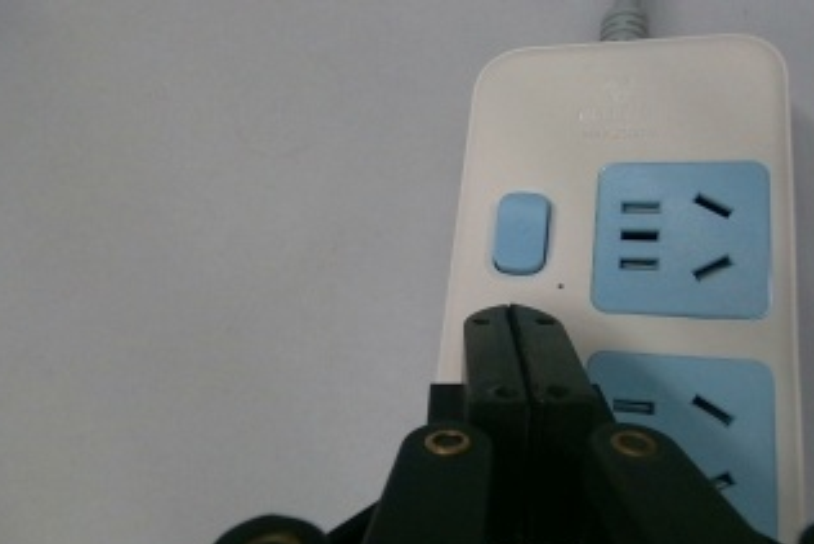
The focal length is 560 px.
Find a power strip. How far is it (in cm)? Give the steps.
Location: (622, 233)
Opposite edges: (450, 296), (795, 288)
Apparent size = sqrt((795 - 450)^2 + (296 - 288)^2) = 345 px
Physical size ≈ 6.9 cm
Distance from the camera = focal length * physical size / apparent size = 560 * 6.9 / 345 = 11.2 cm
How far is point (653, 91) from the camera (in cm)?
12.5
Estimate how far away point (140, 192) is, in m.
0.194
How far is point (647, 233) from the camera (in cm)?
11.6
